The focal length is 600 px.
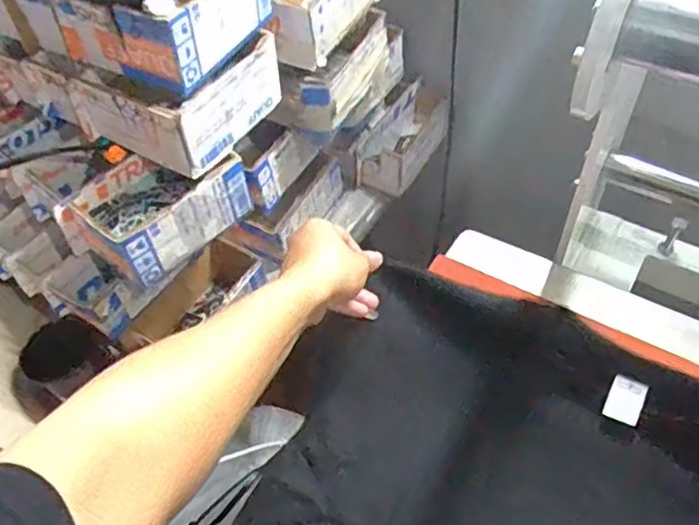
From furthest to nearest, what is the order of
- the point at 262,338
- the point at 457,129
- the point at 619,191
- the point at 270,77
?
1. the point at 457,129
2. the point at 619,191
3. the point at 270,77
4. the point at 262,338

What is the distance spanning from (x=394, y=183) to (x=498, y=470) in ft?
1.504

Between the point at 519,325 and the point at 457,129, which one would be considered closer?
the point at 519,325

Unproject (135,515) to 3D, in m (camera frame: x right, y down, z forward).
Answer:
(-0.106, 0.126, 0.296)

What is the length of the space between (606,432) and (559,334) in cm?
8.8

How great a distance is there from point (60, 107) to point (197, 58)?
22.2 cm

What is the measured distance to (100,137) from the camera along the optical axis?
619 millimetres

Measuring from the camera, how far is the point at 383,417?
529mm

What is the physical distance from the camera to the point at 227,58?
22.36 inches

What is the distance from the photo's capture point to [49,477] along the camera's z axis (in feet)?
0.905

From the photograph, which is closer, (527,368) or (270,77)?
(527,368)

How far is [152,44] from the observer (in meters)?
0.514

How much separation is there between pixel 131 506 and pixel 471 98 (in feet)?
2.371

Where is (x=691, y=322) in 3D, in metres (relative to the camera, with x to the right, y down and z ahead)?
(0.337, 0.060, 0.589)

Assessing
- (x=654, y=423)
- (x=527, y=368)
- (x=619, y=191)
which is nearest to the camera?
(x=654, y=423)

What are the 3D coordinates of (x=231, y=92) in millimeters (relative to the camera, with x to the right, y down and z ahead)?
(-115, -166, 582)

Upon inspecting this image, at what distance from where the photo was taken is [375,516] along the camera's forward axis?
47.6cm

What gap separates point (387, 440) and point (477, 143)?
1.680 ft

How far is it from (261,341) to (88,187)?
31.7 cm

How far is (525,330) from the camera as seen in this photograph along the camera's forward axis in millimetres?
537

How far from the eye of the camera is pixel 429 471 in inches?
19.66

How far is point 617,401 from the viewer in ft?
1.620

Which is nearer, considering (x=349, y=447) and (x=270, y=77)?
(x=349, y=447)
